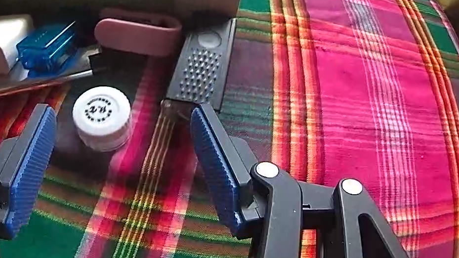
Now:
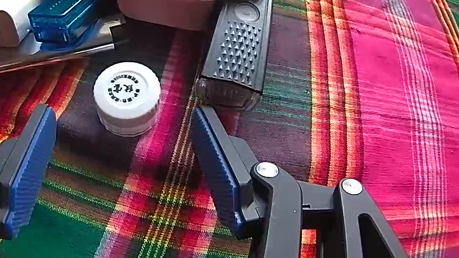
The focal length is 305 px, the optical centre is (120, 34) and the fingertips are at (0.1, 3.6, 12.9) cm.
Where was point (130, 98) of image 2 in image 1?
[103, 118]
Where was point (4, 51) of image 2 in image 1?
out of view
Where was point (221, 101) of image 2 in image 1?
[183, 119]
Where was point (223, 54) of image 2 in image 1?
[185, 78]
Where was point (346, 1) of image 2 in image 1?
[312, 22]
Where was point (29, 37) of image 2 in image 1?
[18, 66]
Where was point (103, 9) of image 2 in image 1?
[82, 40]
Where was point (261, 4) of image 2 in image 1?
[223, 31]
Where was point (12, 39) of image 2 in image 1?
[3, 67]
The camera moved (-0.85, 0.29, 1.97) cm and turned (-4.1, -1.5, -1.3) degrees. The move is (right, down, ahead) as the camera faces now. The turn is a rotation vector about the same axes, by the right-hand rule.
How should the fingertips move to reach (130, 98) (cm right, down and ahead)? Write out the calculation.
Same point in image 1: (103, 118)
Lens distortion: small
Corrected for the turn = (103, 118) rotated by (4.1, 1.5, 1.3) degrees = (110, 95)
Disparity in x = 110 - 130 = -20 px
Pixels from centre = 110 - 120 = -10 px
Depth = (focal length · move right - pixels from centre · move ahead) / disparity = (305 · (-0.85) - (-10) · 1.97) / (-20) = (-259.25 - (-19.7)) / (-20) = -239.55 / (-20) = 12.0 cm
Right of the camera = (x - centre x) · depth / focal length = (130 - 120) · 12.0 / 305 = 0.4 cm
Down from the camera = (y - centre y) · depth / focal length = (98 - 34) · 12.0 / 305 = 2.5 cm
From the fingertips = (right, down, depth) - fingertips = (0.4, 2.5, 12.0) - (0.1, 3.6, 12.9) = (0.3, -1.1, -0.9) cm
Would the fingertips close on that exact spot? maybe
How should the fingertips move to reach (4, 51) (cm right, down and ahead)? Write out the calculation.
Same point in image 1: out of view, so can't triangulate
Estimated depth ≈ 14.5 cm
Right of the camera ≈ -5.8 cm
Down from the camera ≈ 0.8 cm
From the fingertips = (right, down, depth) - fingertips = (-5.8, 0.8, 14.5) - (0.1, 3.6, 12.9) = (-5.9, -2.8, 1.6) cm
Would the fingertips close on that exact spot? no
